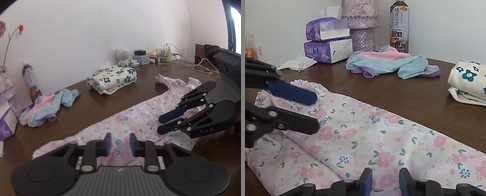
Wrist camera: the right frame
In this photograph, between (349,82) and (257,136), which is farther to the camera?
(349,82)

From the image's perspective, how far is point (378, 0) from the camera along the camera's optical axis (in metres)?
0.63

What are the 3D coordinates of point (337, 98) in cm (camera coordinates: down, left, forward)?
(0.1, 4.1, 26.8)

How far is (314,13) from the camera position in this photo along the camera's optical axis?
2.853ft

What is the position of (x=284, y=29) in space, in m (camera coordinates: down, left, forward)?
(-0.477, 0.553, 1.111)

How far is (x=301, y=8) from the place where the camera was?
3.029 ft

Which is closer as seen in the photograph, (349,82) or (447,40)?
(349,82)

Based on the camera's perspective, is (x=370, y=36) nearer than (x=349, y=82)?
No

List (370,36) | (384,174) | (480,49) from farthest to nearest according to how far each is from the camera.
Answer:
1. (370,36)
2. (480,49)
3. (384,174)

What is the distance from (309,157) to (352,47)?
479mm

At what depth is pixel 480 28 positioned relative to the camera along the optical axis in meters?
0.45

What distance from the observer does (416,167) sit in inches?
6.08

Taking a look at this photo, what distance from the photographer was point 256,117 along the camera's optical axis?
13.3cm

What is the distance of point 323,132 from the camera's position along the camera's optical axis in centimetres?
20.8

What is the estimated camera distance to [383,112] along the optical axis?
222mm

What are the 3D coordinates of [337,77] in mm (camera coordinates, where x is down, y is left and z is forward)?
(-49, 66, 438)

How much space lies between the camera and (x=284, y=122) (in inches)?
6.17

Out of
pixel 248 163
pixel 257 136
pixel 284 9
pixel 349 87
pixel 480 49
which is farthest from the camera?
pixel 284 9

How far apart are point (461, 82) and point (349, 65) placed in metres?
0.27

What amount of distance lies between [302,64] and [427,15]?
16.78 inches

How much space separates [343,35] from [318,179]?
0.48 metres

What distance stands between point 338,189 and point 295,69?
1.699 ft

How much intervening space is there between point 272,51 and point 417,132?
147.1cm
